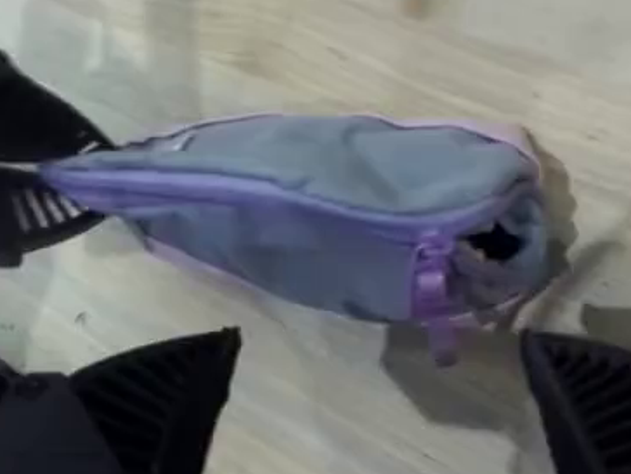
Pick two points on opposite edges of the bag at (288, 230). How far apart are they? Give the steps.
Actual size ~ 16.0 cm
Endpoints: (131, 219), (546, 248)
Size in pixels = sqrt((546 - 131)**2 + (248 - 219)**2) = 416 px
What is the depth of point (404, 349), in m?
0.299
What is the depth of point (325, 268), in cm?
23.3
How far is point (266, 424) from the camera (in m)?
0.345
